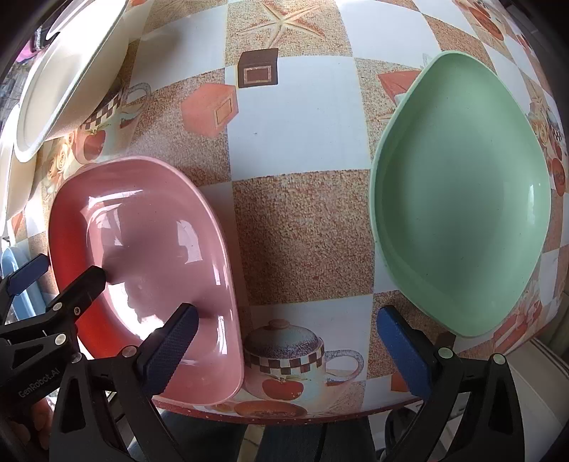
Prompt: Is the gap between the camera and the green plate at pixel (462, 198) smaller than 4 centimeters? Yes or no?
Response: no

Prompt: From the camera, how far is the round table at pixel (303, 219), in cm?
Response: 9.4

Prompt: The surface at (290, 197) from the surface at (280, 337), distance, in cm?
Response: 7.4

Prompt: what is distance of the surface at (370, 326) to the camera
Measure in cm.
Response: 10.6

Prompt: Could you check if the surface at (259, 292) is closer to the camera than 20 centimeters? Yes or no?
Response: yes

